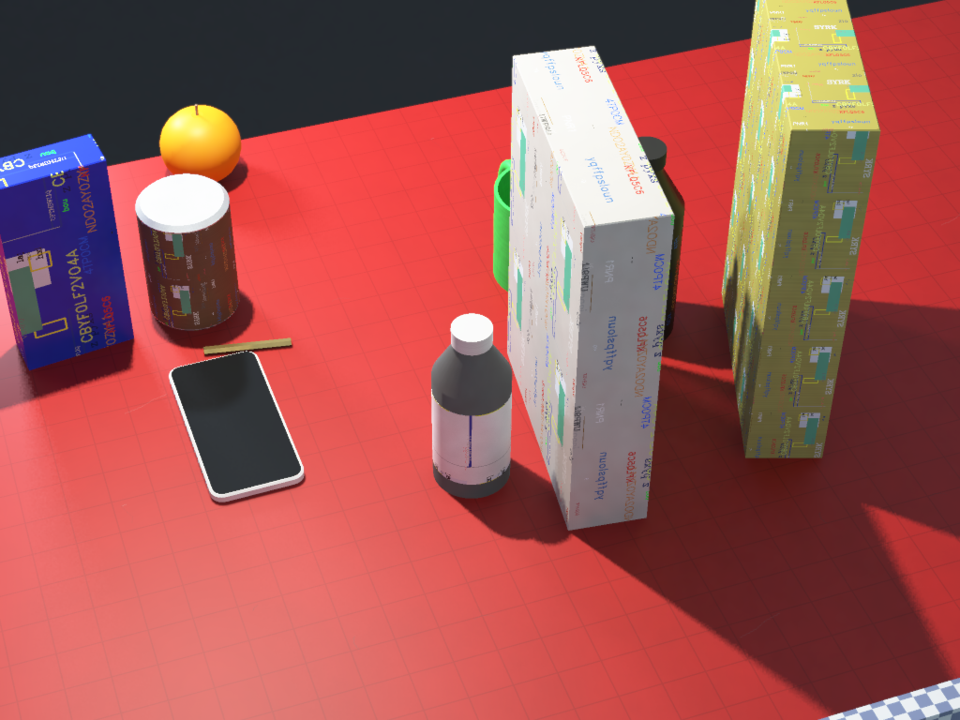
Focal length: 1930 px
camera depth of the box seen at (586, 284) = 4.1 feet
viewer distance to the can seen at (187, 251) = 5.0 feet
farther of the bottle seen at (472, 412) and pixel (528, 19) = pixel (528, 19)
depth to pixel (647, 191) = 4.1 feet
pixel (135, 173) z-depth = 5.7 feet
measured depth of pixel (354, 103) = 10.1 feet
